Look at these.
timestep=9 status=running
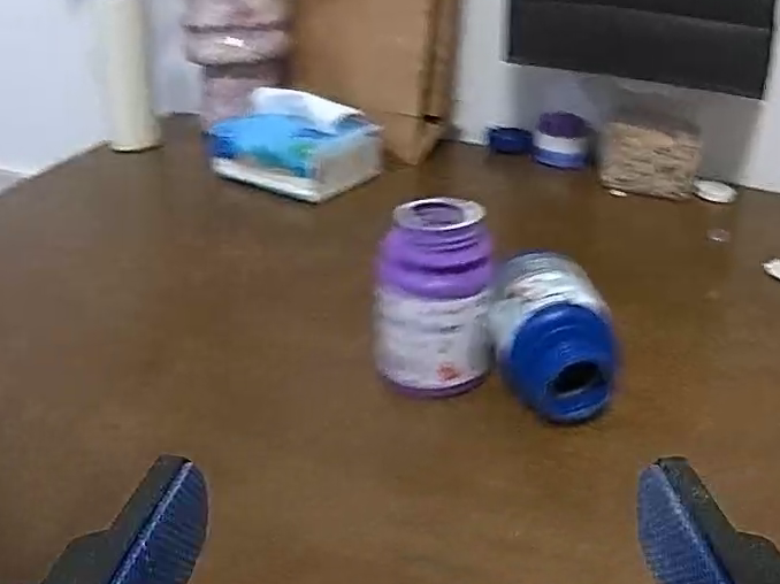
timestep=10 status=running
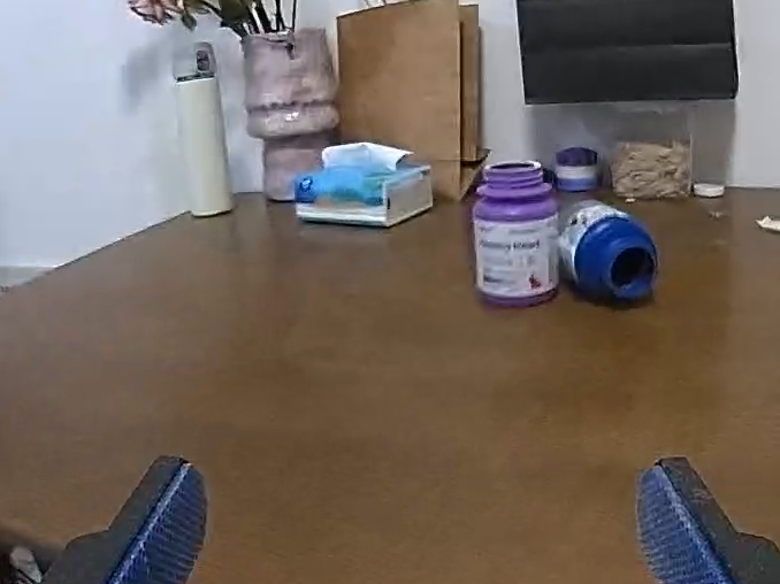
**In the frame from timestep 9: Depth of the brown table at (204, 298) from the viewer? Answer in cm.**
48.3 centimetres from the camera.

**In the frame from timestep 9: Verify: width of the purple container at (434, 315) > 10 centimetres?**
No.

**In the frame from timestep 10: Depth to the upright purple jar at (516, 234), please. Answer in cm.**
49.9 centimetres.

